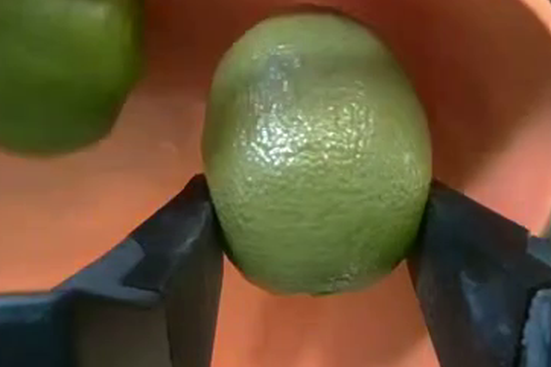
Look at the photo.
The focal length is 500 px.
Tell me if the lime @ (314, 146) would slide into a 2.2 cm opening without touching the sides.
no
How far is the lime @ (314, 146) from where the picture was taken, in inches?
3 in, roughly.
